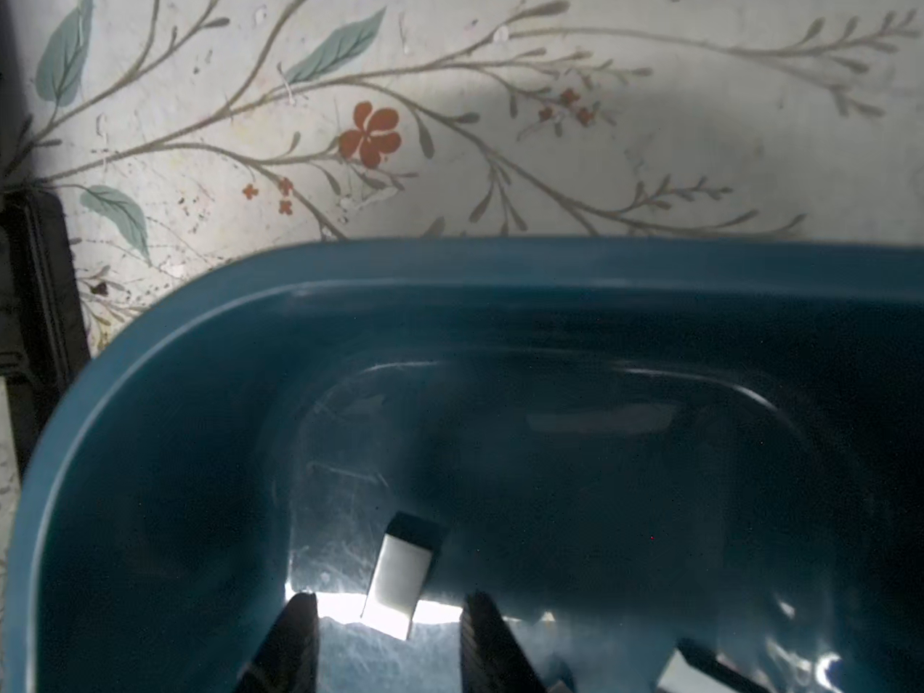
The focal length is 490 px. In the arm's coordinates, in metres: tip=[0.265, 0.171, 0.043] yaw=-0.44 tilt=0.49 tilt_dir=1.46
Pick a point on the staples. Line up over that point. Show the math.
Staples: at (394, 571)
Spot straight below the gripper: (404, 555)
Gap right in the picture: about -0.002 m
Gap up in the picture: about -0.004 m
Picture right, in the arm's axes = (cos(yaw), sin(yaw)) = (cos(-0.44), sin(-0.44)) = (0.905, -0.426)
Picture up, in the arm's axes = (-sin(yaw), cos(yaw)) = (0.426, 0.905)
Move = gap right * picture right + gap up * picture up = -0.002 * (0.905, -0.426) + (-0.004) * (0.426, 0.905) = (-0.004, -0.003) m
New position = tip + move = (0.265, 0.171) + (-0.004, -0.003) = (0.261, 0.168) m
Distance to move = sqrt((-0.004)^2 + (-0.003)^2) = 0.005 m
Lined up before moving (within 0.02 m)? 0.005 < 0.02, so yes
